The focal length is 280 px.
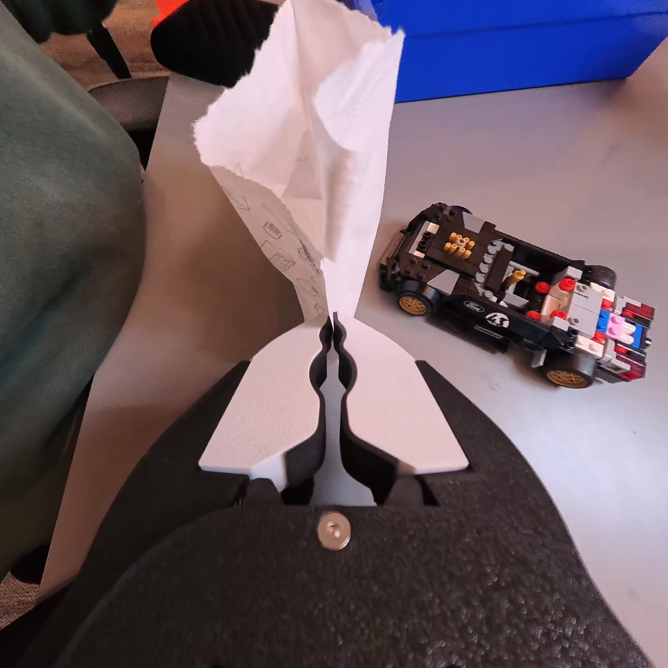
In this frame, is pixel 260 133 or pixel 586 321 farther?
pixel 586 321

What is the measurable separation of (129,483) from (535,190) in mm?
312

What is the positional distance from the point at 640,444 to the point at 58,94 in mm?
391

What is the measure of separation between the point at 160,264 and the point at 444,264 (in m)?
0.196

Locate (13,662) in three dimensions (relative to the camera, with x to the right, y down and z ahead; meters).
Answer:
(-0.128, 0.131, 0.112)

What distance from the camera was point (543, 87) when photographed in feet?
0.932

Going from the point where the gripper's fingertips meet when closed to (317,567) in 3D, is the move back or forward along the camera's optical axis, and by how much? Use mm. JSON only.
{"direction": "back", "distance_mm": 99}

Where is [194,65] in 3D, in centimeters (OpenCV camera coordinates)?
(-13.8, -26.5, 27.6)

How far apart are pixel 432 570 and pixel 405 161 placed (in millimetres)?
278

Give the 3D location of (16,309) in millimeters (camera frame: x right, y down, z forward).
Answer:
(-151, -12, 133)

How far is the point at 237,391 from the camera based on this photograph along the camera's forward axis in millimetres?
84

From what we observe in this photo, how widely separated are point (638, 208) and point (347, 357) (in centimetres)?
29.4

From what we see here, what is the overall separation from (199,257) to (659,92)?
1.548ft

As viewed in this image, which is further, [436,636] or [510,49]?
[510,49]

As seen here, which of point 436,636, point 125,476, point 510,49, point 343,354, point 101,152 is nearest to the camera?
point 436,636

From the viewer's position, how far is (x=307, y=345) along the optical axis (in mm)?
103

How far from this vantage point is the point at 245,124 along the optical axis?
99mm

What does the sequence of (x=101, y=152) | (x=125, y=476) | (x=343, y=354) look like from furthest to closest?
(x=101, y=152), (x=125, y=476), (x=343, y=354)

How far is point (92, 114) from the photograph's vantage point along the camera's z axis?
18.4 centimetres

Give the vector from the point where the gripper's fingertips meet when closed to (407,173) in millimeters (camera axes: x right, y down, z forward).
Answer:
(63, -129, 95)

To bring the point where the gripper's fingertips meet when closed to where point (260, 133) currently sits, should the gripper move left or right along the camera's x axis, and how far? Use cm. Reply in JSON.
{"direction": "left", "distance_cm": 2.6}

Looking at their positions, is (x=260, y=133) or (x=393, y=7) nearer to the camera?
(x=260, y=133)

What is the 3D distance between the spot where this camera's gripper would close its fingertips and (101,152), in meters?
0.192

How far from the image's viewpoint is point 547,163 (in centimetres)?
24.5

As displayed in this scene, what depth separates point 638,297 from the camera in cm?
19.6

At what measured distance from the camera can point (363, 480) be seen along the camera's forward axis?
0.074m

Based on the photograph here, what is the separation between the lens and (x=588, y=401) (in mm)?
169
